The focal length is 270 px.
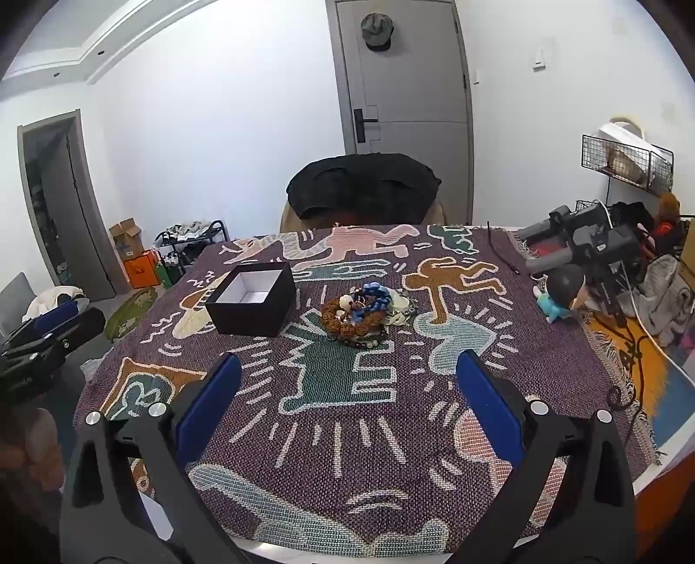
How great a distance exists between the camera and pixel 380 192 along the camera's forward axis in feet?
2.557

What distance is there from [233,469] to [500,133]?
166.6cm

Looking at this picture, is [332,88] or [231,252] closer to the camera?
[231,252]

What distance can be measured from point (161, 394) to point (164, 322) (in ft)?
0.631

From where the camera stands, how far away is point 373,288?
15.17 inches

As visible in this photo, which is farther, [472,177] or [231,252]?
[472,177]

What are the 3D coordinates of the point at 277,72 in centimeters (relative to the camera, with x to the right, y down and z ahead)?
(-47.6, -138.4, 136.1)

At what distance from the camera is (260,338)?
0.367 metres

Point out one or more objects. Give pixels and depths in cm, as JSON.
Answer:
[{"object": "purple patterned cloth", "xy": [347, 438], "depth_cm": 22.6}, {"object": "grey door", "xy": [404, 78], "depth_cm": 135.5}, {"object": "black box", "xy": [252, 303], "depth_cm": 33.8}]

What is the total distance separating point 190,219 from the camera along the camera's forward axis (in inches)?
76.54

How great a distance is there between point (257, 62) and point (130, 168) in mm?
1486

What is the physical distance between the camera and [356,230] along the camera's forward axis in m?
0.625

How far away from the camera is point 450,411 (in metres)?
0.231

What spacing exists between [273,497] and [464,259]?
1.621ft

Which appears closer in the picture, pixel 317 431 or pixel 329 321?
pixel 317 431

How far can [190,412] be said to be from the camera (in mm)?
68

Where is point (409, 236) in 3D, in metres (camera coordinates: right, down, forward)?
(0.139, -0.093, 0.590)

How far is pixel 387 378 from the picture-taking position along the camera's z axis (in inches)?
11.28
